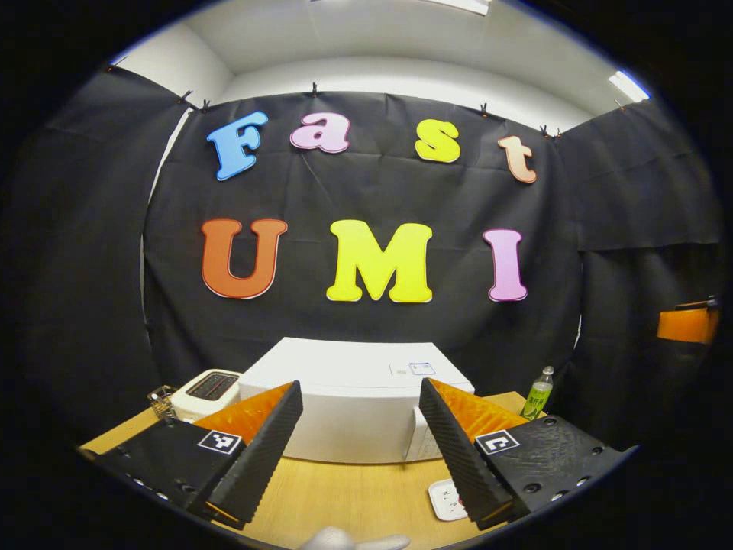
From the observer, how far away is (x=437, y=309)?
74.0 centimetres

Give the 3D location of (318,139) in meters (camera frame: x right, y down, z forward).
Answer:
(-0.171, -0.551, 0.737)

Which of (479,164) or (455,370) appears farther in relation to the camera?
(479,164)

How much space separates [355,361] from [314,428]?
169 mm

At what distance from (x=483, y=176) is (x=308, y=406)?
37.47 inches

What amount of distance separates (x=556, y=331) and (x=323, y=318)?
2.897ft

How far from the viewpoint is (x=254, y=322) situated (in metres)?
0.67

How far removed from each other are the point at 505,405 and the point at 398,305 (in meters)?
0.50

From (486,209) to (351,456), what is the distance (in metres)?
0.90

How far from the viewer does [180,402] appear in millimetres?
299

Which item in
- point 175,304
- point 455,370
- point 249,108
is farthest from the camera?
point 249,108

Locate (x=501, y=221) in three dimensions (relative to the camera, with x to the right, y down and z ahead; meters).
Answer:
(0.486, -0.222, 0.766)

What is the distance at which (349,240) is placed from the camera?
2.415 feet

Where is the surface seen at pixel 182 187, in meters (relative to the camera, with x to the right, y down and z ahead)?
(-0.675, -0.367, 0.648)

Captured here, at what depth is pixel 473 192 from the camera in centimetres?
76.8

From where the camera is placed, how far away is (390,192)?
759 mm

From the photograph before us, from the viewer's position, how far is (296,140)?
0.73 meters

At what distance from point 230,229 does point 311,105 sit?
2.112 feet

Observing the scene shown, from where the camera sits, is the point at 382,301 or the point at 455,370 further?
the point at 382,301

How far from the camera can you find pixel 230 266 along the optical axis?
2.225 feet

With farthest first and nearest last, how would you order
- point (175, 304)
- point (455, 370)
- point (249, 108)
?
point (249, 108)
point (175, 304)
point (455, 370)

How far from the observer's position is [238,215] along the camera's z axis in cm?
69.3
